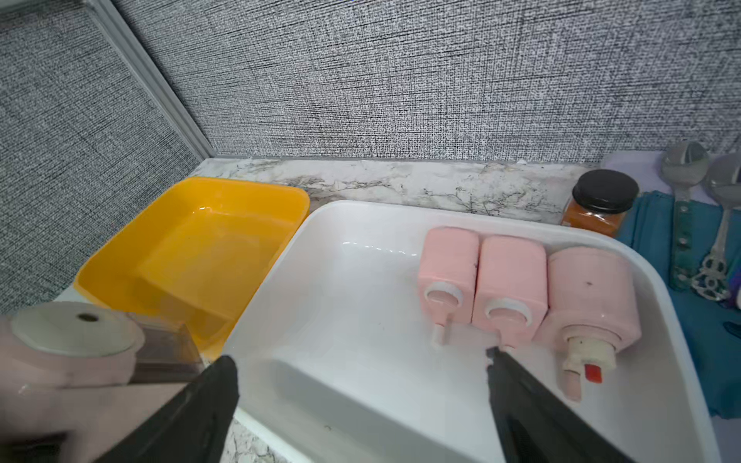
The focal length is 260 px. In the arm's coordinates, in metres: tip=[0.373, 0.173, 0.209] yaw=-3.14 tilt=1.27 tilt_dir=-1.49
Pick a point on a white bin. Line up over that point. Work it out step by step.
White bin: pixel (352, 281)
Spot straight below the gripper: (415, 453)
Offset right in the picture: about -0.062 m
Offset up in the picture: about 0.176 m
Picture right, in the arm's axes = (cos(yaw), sin(yaw)) = (cos(-3.14), sin(-3.14)) = (-1.000, -0.002)
Picture up, in the arm's axes = (-sin(yaw), cos(yaw)) = (0.002, -1.000)
Move = offset right * picture right + offset up * picture up = -0.062 * (-1.000, -0.002) + 0.176 * (0.002, -1.000) = (0.062, -0.176) m
Goal = tip + move = (0.373, 0.173) + (0.062, -0.176) = (0.435, -0.003) m
Distance to move = sqrt(0.062^2 + (-0.176)^2) = 0.187 m
Lined up already (within 0.02 m)? 0.187 >= 0.02, so no
